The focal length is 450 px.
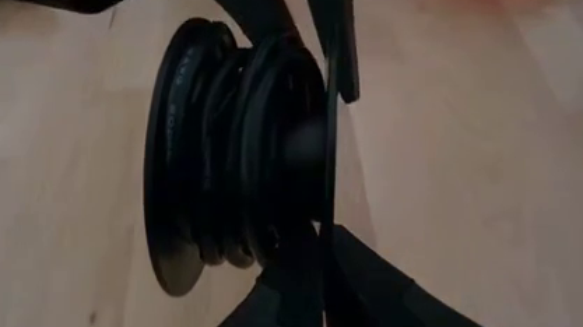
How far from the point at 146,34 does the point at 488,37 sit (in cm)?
25.2

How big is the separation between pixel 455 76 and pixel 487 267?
0.133 metres

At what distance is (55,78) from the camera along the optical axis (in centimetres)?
32.3

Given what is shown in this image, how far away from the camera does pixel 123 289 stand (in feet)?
0.750

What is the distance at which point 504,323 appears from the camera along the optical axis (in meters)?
0.209

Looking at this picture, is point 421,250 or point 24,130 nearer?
point 421,250

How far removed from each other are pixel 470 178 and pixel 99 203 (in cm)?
21.2

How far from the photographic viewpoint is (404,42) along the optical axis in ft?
1.059

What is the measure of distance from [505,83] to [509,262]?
126mm

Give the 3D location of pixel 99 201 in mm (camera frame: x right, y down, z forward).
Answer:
(-111, 22, 260)

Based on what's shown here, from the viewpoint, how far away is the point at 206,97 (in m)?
0.113

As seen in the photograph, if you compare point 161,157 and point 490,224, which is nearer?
point 161,157

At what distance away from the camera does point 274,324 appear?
61 millimetres

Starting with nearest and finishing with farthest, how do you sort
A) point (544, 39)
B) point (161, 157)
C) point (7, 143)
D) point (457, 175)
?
point (161, 157), point (457, 175), point (7, 143), point (544, 39)

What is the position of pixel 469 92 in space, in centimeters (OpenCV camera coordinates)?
(11.3, -4.5, 29.2)

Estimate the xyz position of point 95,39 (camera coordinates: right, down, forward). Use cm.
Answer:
(-15.1, -9.6, 34.6)

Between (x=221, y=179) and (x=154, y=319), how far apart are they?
141 mm

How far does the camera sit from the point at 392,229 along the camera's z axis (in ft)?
0.786

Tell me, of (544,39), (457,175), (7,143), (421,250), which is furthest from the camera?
(544,39)

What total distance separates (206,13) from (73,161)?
156 mm

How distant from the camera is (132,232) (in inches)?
9.73

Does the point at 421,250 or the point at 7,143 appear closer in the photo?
the point at 421,250

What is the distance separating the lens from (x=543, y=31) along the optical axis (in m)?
0.320
